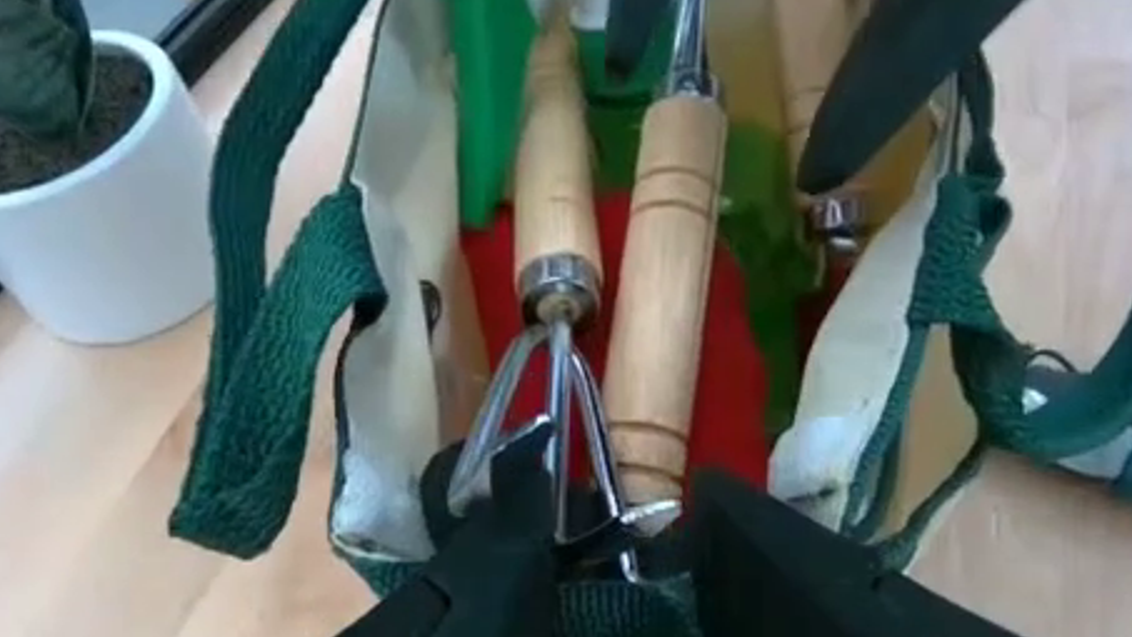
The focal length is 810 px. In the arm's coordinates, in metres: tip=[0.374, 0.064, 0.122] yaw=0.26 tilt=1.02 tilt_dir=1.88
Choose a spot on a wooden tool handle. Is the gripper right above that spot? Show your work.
Wooden tool handle: pixel (660, 308)
Where the gripper would land: (611, 501)
Offset right in the image ~ 0.011 m
Offset up in the image ~ 0.032 m
Image right, in the arm's axes = (cos(yaw), sin(yaw)) = (cos(0.26), sin(0.26)) = (0.966, 0.257)
Image up, in the arm's axes = (-sin(yaw), cos(yaw)) = (-0.257, 0.966)
Move = offset right * image right + offset up * image up = 0.011 * (0.966, 0.257) + 0.032 * (-0.257, 0.966) = (0.002, 0.034) m
Target = tip + move = (0.374, 0.064) + (0.002, 0.034) = (0.376, 0.098) m
Length of the move = sqrt(0.002**2 + 0.034**2) = 0.034 m
Lined up (within 0.02 m)? 0.034 >= 0.02, so no
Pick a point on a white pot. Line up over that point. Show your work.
White pot: pixel (93, 246)
Where the gripper would land: (611, 501)
Offset right in the image ~ -0.164 m
Offset up in the image ~ 0.143 m
Image right, in the arm's axes = (cos(yaw), sin(yaw)) = (cos(0.26), sin(0.26)) = (0.966, 0.257)
Image up, in the arm's axes = (-sin(yaw), cos(yaw)) = (-0.257, 0.966)
Move = offset right * image right + offset up * image up = -0.164 * (0.966, 0.257) + 0.143 * (-0.257, 0.966) = (-0.195, 0.096) m
Target = tip + move = (0.374, 0.064) + (-0.195, 0.096) = (0.179, 0.160) m
Length of the move = sqrt((-0.195)**2 + 0.096**2) = 0.217 m
Lined up before the move (within 0.02 m)? 0.217 >= 0.02, so no
